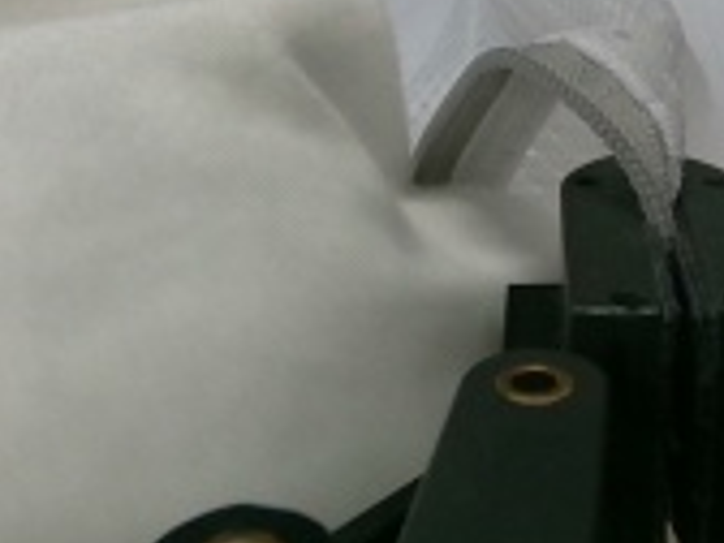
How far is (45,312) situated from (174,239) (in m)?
0.016

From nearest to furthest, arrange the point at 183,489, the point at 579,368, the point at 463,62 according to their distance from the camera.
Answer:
the point at 579,368 < the point at 183,489 < the point at 463,62

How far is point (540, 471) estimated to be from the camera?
6.3 cm

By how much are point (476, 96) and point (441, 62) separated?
0.580ft

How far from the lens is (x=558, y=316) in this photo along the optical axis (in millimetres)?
90

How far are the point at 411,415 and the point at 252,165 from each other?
0.038m

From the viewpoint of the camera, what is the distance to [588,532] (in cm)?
5.7

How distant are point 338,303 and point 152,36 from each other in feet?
0.141

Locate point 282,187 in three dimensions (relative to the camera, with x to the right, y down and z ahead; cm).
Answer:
(-1.0, -1.1, 12.6)

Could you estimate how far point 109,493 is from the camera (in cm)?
10.1

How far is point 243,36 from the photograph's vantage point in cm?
13.4

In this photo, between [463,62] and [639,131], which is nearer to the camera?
[639,131]

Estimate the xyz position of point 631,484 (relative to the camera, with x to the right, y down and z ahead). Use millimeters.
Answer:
(24, 19, 82)

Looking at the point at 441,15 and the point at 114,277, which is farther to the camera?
the point at 441,15

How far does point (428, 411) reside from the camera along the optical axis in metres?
0.119

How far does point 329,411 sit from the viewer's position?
0.113m

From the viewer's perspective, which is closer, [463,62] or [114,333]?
[114,333]

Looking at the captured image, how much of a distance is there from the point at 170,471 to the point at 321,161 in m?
0.048

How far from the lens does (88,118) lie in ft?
0.387

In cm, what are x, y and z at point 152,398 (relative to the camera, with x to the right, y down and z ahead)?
(-2.1, 1.3, 10.5)

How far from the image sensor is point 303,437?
110 mm

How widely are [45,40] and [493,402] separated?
0.080m

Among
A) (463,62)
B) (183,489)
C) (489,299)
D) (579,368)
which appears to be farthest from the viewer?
(463,62)
